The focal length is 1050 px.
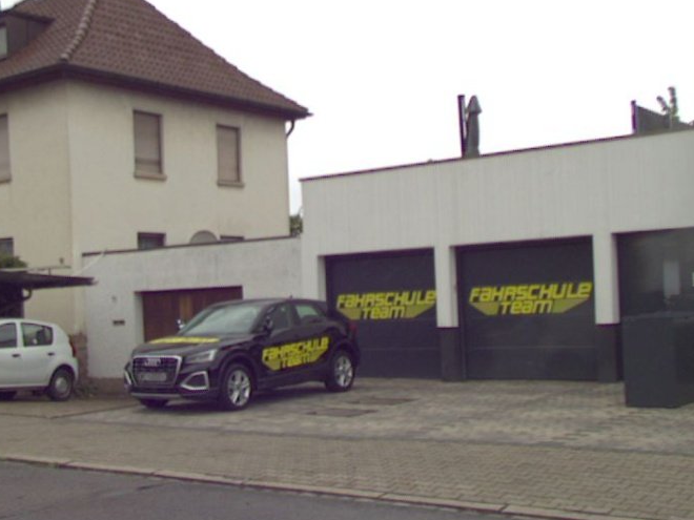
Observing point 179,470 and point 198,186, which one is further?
point 198,186

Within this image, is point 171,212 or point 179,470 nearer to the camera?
point 179,470

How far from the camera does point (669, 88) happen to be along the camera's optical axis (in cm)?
3054

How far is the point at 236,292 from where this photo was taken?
2060cm

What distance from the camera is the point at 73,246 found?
22.5 meters

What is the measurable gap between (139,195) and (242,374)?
10.9 metres

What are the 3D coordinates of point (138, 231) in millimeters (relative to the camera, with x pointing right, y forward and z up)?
(-4890, 24208, 659)

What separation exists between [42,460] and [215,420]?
315cm

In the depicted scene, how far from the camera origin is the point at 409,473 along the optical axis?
940 centimetres

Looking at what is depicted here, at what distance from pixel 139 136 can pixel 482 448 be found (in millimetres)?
16234

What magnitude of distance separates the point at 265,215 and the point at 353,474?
19154 mm

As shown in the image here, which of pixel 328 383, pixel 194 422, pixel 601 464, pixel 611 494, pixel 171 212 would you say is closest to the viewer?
pixel 611 494

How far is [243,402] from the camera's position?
14.4 meters

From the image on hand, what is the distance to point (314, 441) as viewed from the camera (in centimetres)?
1149

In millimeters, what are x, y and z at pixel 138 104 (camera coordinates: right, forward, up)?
(-4925, 24418, 3557)

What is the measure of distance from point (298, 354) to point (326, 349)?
78cm

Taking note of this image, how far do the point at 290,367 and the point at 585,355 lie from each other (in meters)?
4.69

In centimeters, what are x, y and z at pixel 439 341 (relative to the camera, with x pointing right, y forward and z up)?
(153, 1815, -137)

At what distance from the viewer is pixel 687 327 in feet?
42.7

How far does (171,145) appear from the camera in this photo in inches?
999

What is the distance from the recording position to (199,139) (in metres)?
26.2

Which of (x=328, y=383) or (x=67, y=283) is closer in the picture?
(x=328, y=383)

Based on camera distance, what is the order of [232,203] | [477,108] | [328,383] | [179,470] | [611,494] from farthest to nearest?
[232,203] > [477,108] > [328,383] > [179,470] > [611,494]
